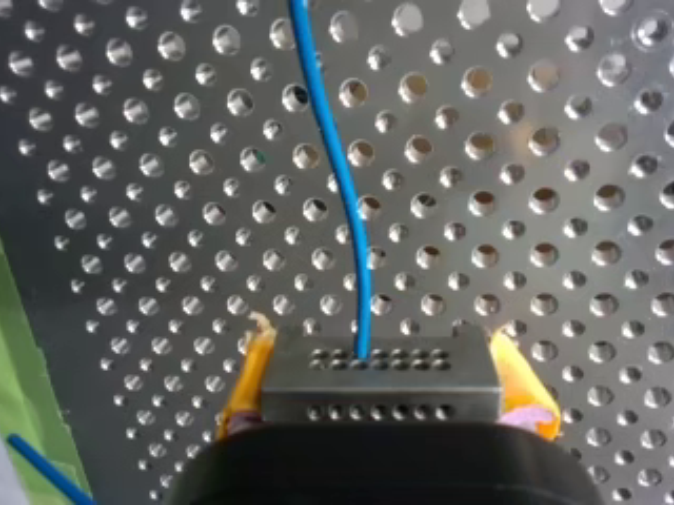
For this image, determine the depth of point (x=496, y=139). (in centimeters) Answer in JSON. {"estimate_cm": 20.5}
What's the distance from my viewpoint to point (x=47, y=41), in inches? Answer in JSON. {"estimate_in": 9.0}
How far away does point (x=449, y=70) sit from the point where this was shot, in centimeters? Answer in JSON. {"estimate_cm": 19.9}
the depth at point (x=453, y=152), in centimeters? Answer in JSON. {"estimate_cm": 21.0}
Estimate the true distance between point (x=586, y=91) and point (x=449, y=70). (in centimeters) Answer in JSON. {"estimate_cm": 4.2}
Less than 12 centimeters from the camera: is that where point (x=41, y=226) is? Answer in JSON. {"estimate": false}
